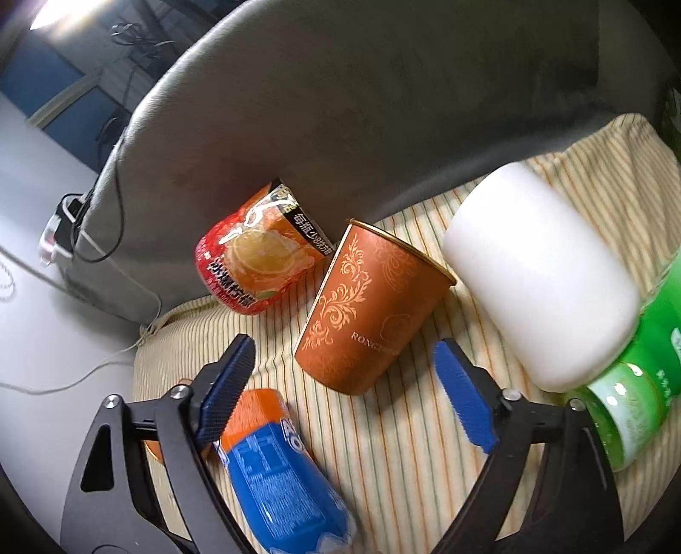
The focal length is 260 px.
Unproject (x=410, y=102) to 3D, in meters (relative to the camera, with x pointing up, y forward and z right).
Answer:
(0.130, 0.170, 0.054)

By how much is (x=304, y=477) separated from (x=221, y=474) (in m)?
0.147

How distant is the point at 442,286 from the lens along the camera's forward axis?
117 mm

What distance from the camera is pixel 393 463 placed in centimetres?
12.8

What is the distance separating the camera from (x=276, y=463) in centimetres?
11.8

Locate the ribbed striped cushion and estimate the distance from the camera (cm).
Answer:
[404,448], 13.0 cm

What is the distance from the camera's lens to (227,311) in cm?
26.7

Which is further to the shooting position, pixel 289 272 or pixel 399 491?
pixel 289 272

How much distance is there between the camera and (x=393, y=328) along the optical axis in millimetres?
118

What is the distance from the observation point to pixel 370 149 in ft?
0.664

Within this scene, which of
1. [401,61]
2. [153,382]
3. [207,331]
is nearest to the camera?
[401,61]

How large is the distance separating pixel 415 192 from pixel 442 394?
160 mm

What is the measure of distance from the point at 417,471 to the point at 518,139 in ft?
0.889

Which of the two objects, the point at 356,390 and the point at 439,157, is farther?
the point at 439,157

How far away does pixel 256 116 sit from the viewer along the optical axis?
164mm

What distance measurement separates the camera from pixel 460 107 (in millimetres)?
173

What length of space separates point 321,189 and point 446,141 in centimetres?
12.0

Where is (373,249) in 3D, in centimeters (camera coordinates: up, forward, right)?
(0.9, 11.5, 1.4)
